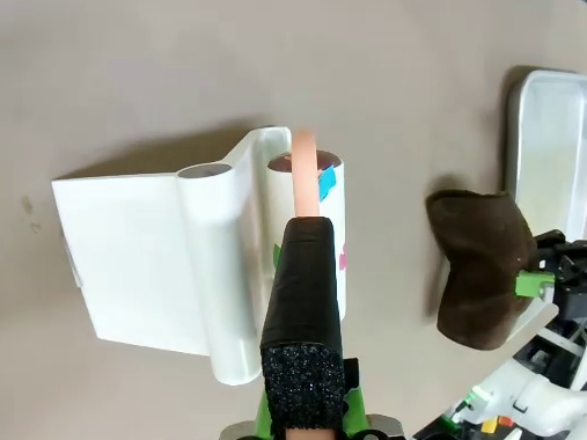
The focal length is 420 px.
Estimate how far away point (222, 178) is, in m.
0.161
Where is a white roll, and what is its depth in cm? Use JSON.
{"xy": [210, 196], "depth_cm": 16.2}
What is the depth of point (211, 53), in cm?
22.5
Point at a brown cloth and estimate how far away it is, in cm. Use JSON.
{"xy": [483, 233], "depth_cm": 34.0}
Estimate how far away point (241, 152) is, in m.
0.190
